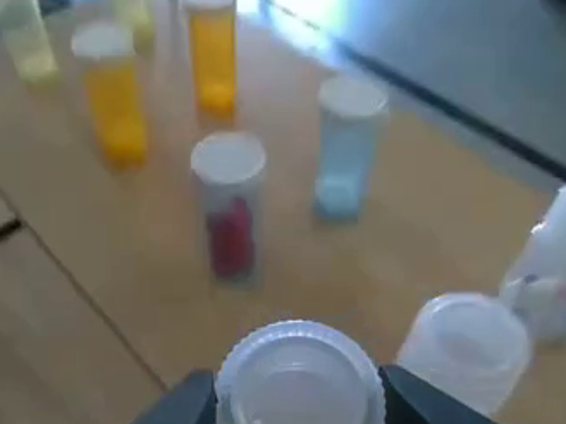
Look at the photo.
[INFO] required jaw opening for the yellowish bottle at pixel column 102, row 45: 2.4 centimetres.
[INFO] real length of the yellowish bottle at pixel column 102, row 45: 6.7 centimetres.
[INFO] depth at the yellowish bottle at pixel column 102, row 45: 23.7 centimetres.
